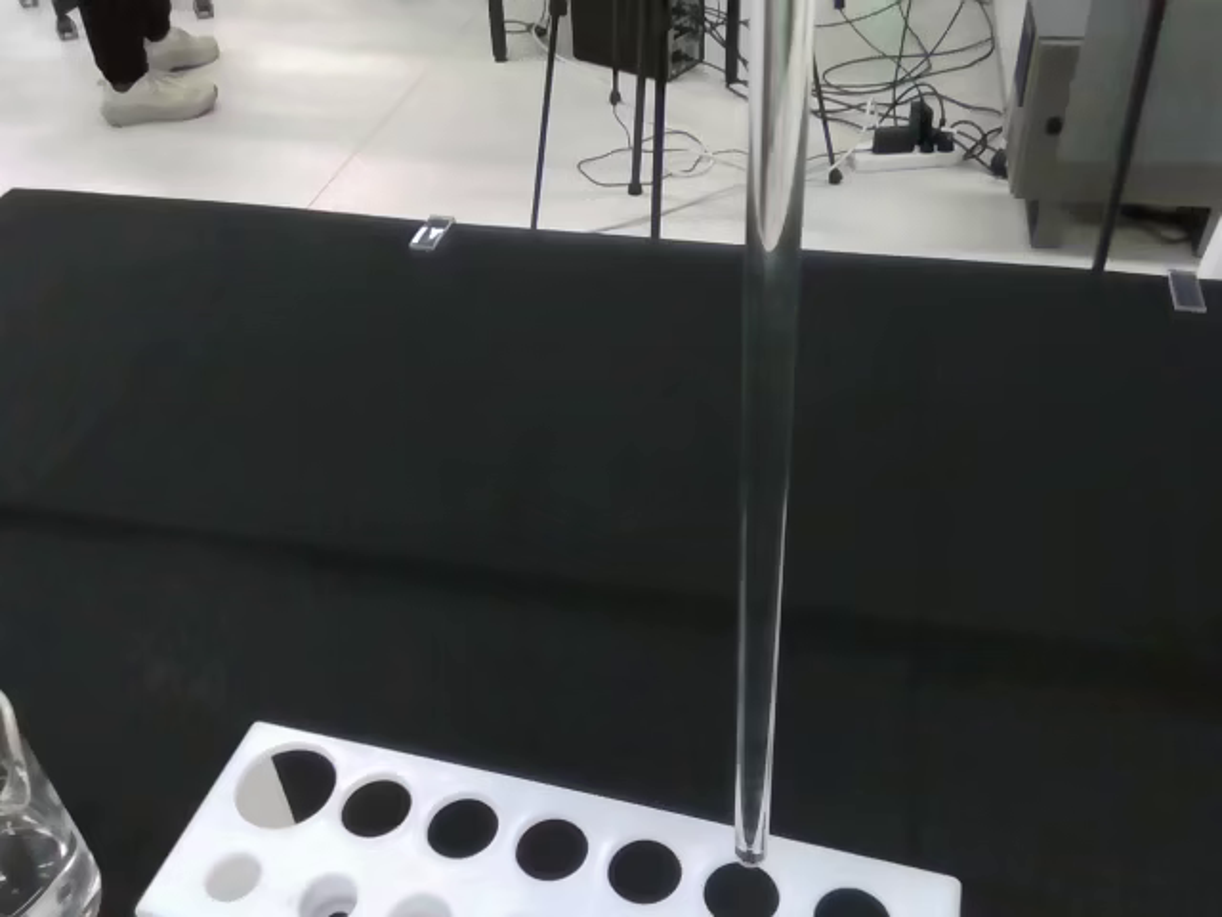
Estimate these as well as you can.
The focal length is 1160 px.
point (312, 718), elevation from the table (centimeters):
0
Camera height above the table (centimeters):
40
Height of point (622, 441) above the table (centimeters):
0
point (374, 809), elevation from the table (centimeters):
8
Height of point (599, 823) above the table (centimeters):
9
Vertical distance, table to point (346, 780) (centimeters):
9
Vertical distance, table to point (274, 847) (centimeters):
9
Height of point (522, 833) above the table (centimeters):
9
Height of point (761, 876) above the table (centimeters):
9
